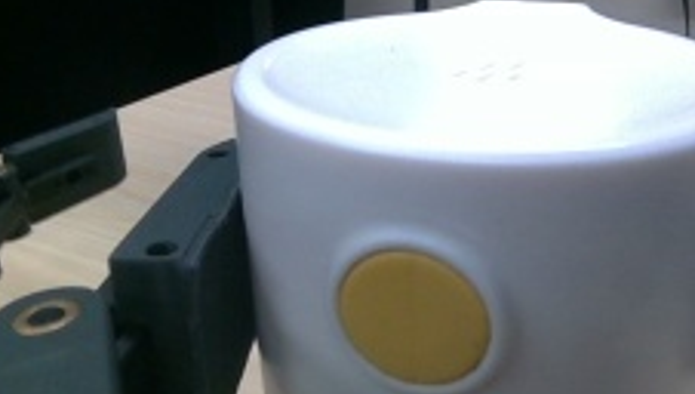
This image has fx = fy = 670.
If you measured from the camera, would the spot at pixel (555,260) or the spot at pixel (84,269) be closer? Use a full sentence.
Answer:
Between the spot at pixel (555,260) and the spot at pixel (84,269), the lens is nearest to the spot at pixel (555,260).
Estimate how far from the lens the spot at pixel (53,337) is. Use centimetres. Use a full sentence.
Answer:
The z-distance from the camera to the spot at pixel (53,337) is 6.8 cm.
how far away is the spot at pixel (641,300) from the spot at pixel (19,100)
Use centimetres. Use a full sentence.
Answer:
Between the spot at pixel (19,100) and the spot at pixel (641,300), the distance is 152.6 cm.
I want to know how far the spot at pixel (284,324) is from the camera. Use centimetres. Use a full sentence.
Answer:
The estimated depth of the spot at pixel (284,324) from the camera is 7.8 cm.
